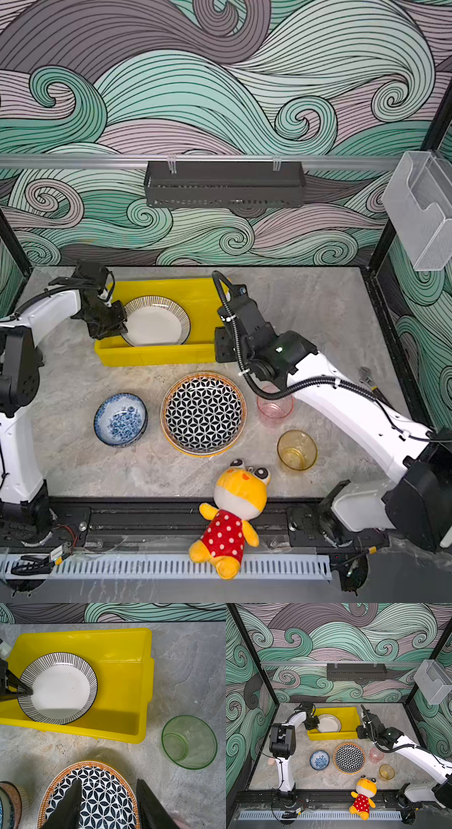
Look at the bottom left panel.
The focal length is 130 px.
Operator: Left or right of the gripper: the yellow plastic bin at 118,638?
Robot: Right
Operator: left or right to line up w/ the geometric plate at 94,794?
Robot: Left
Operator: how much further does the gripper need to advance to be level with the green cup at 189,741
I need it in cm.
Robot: 16 centimetres
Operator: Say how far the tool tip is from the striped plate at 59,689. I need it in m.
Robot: 0.33 metres
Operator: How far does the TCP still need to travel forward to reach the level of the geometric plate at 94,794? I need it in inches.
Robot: 5 inches
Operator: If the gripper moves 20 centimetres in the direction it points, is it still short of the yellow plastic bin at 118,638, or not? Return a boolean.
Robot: True
